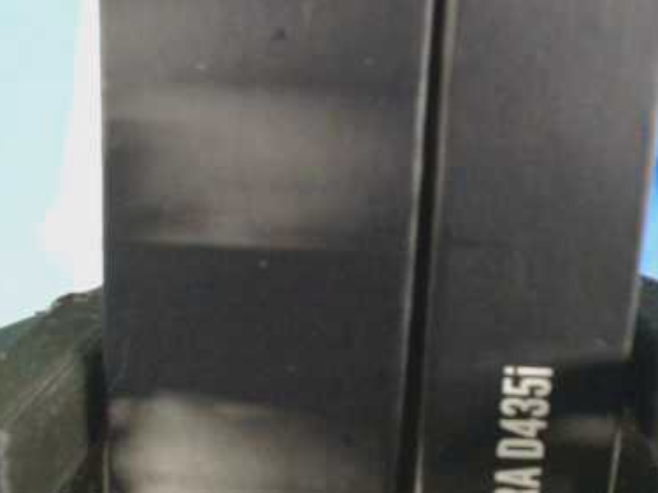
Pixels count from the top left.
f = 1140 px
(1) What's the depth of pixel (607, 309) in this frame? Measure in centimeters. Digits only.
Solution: 11.2
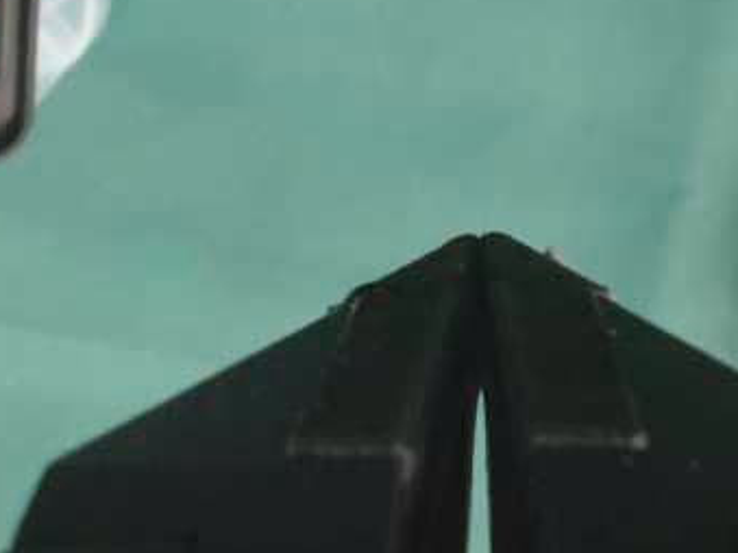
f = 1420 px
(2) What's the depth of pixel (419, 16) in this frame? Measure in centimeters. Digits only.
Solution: 38.4
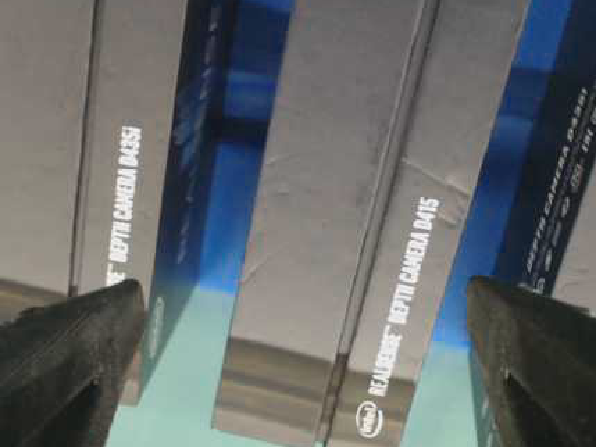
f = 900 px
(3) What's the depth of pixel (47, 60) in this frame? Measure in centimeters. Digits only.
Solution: 22.8
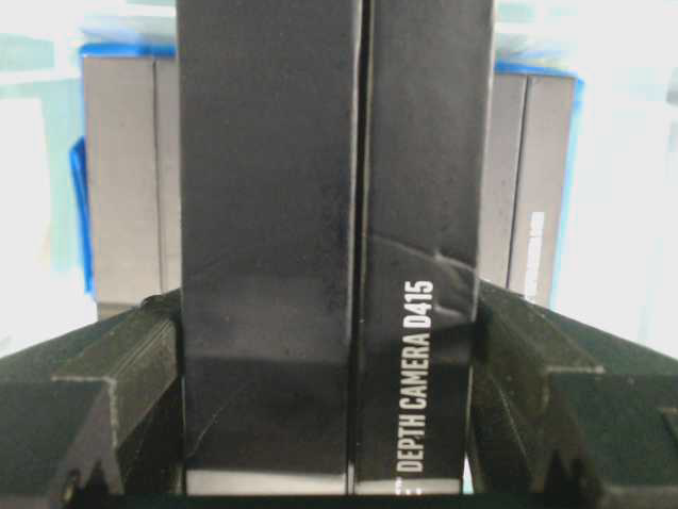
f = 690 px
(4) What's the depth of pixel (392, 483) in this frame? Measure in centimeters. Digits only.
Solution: 12.7
